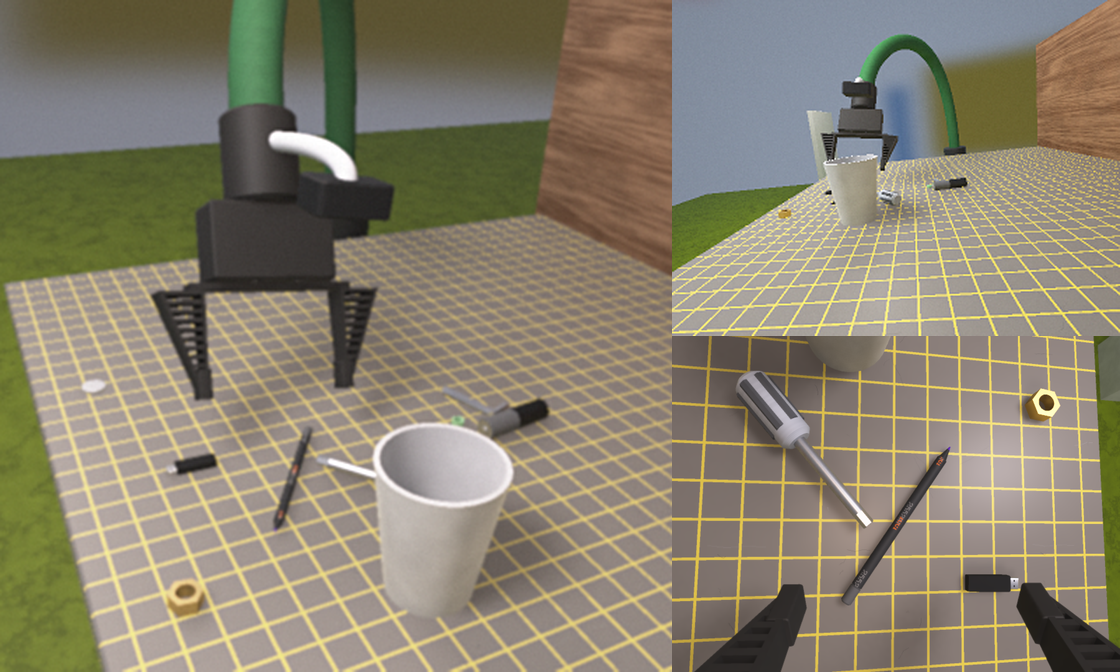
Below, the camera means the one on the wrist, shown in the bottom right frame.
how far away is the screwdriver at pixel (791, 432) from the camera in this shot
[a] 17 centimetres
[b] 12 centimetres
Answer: a
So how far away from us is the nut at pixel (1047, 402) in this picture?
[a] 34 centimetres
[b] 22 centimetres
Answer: b
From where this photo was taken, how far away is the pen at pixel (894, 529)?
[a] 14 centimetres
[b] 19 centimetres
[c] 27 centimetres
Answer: b
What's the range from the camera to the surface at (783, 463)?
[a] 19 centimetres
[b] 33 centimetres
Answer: a
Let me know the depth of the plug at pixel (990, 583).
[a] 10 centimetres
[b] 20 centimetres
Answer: b
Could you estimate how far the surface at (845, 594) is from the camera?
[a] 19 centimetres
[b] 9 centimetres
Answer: a
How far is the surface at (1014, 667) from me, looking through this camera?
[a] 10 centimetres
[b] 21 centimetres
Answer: b
